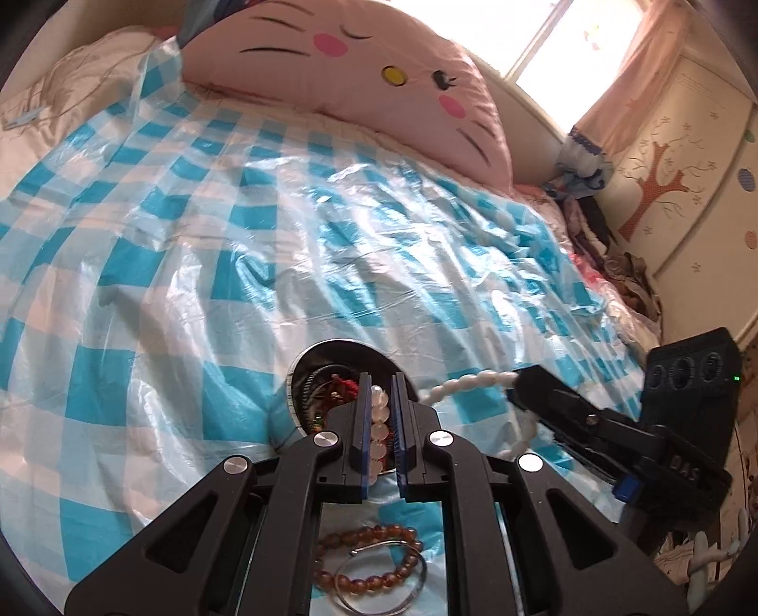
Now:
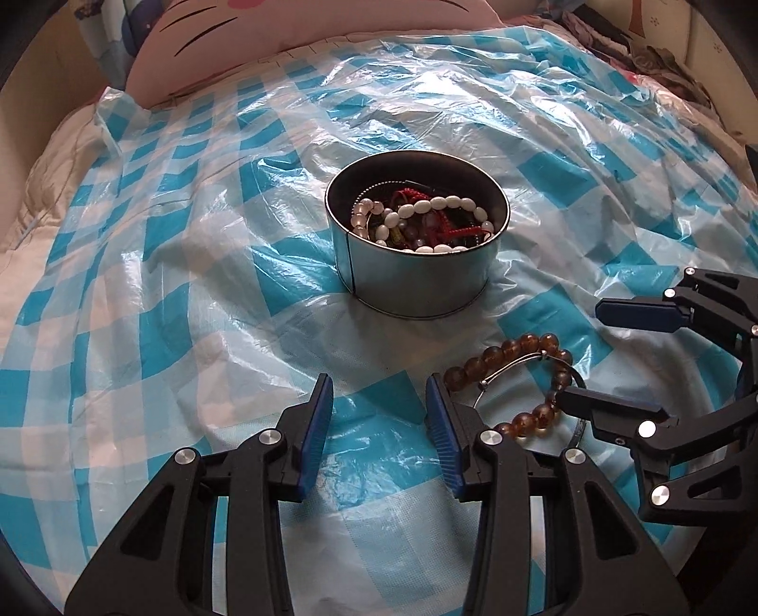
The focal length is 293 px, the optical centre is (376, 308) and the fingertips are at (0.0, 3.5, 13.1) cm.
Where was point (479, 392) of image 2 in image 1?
[348, 555]
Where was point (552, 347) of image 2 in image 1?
[411, 537]
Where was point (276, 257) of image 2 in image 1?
[222, 383]
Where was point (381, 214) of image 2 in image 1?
[321, 395]
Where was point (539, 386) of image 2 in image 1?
[393, 559]
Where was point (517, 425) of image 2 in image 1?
[369, 583]
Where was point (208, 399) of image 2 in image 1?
[136, 486]
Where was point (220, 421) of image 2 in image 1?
[145, 511]
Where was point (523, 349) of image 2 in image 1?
[389, 534]
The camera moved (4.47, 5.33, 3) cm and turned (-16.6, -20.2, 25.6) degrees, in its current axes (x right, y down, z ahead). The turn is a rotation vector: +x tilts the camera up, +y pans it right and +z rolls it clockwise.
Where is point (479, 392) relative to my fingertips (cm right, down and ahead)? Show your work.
Same point in image 1: (348, 555)
Lens distortion: too large to triangulate
Depth by eye ≈ 12.9 cm
Right of the camera ≈ 4.9 cm
Down from the camera ≈ 4.0 cm
From the fingertips = (right, down, depth) − fingertips = (4.9, 4.0, 12.9) − (0.0, 3.5, 13.1) = (4.9, 0.5, -0.2) cm
Between the fingers? maybe
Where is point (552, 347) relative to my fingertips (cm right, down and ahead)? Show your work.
Same point in image 1: (411, 537)
Lens distortion: too large to triangulate
Depth by eye ≈ 12.9 cm
Right of the camera ≈ 9.0 cm
Down from the camera ≈ 2.0 cm
From the fingertips = (right, down, depth) − fingertips = (9.0, 2.0, 12.9) − (0.0, 3.5, 13.1) = (9.0, -1.5, -0.2) cm
Between the fingers? no
